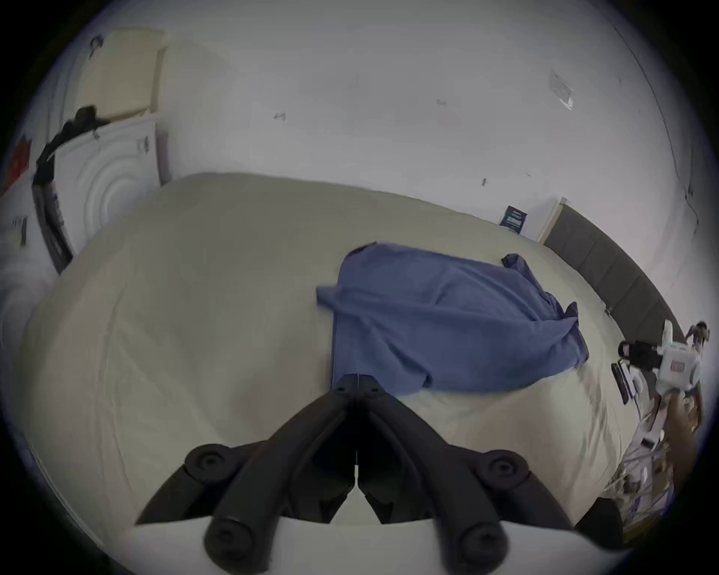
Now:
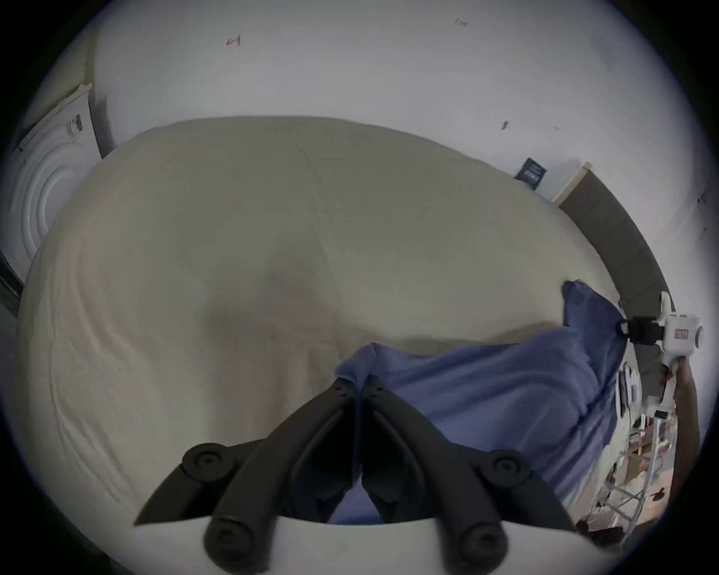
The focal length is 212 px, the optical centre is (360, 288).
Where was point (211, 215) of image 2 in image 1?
[288, 231]
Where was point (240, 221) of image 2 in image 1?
[308, 235]
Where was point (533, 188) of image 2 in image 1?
[517, 231]
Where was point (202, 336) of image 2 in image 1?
[291, 279]
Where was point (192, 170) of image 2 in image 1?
[264, 205]
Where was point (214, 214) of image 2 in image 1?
[290, 230]
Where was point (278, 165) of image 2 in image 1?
[324, 211]
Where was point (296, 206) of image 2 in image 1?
[339, 233]
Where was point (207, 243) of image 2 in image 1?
[289, 242]
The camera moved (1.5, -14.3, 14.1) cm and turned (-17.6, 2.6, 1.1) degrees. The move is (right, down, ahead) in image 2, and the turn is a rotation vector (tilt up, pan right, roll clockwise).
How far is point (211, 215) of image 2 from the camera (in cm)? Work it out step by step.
In image 1: (288, 231)
Lens distortion: too large to triangulate
Estimated depth ≈ 21.0 cm
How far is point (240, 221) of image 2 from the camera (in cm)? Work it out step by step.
In image 1: (308, 235)
Lens distortion: too large to triangulate
Estimated depth ≈ 21.4 cm
